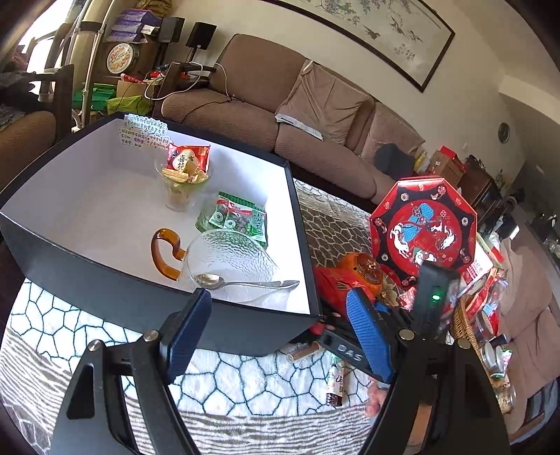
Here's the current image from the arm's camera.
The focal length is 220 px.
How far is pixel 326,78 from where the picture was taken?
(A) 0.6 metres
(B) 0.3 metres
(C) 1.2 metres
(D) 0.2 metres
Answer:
C
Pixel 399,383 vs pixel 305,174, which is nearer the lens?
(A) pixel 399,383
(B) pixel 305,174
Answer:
A
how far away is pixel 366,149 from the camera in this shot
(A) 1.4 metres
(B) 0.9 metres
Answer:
A
